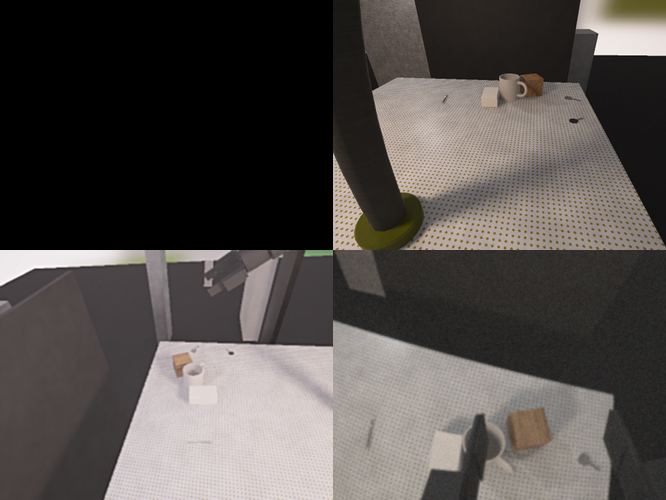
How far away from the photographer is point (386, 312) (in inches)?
60.56

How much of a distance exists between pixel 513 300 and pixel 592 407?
45.1 cm

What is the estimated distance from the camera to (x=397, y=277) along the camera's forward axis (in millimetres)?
806

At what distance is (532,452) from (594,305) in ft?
1.66

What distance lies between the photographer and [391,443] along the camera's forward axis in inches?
17.08

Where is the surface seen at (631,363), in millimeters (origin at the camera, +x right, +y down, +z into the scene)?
(938, -66, 1557)

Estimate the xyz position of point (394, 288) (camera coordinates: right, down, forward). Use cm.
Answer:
(-42.4, -32.8, 86.2)

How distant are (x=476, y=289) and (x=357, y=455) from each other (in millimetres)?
610

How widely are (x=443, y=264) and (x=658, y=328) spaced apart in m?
1.86

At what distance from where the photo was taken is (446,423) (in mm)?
465

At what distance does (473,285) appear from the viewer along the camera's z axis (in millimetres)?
765

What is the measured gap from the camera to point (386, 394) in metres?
0.47

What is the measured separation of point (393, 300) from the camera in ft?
3.06

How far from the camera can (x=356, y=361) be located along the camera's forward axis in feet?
1.63

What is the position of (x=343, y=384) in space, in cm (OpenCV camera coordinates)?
(-34.6, 3.0, 47.0)

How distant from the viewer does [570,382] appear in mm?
1446
